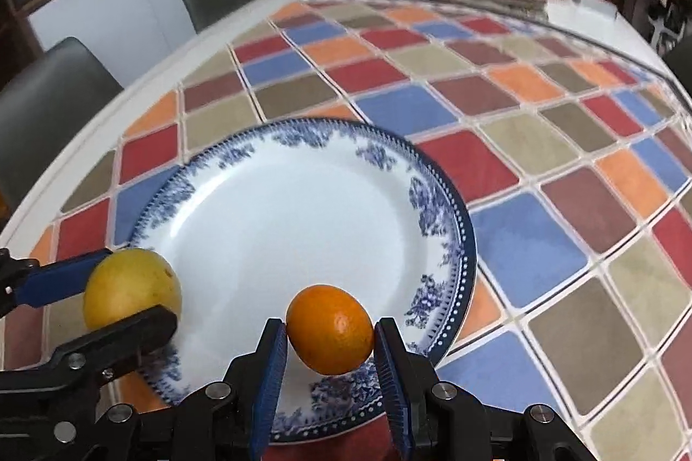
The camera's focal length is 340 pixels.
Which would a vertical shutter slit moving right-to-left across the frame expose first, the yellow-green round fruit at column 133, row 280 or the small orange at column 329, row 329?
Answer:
the small orange
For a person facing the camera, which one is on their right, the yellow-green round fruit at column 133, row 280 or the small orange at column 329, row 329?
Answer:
the yellow-green round fruit
